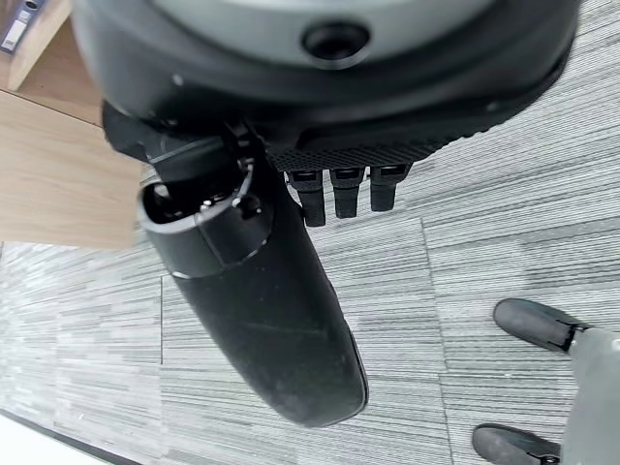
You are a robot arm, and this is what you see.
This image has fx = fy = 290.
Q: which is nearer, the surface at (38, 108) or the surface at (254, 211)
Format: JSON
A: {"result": "surface at (254, 211)"}
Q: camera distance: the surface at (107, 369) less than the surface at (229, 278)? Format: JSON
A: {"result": false}
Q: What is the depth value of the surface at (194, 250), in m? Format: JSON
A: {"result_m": 0.06}
